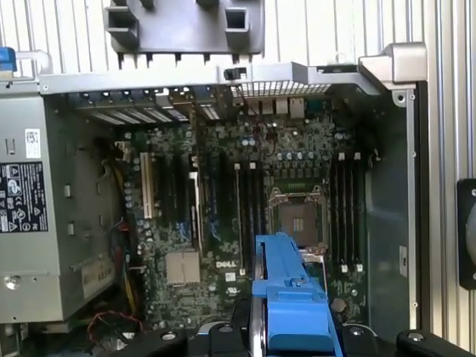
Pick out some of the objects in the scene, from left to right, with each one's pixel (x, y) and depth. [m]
green motherboard: [198, 193]; 0.383 m
gray plastic part: [399, 65]; 0.294 m

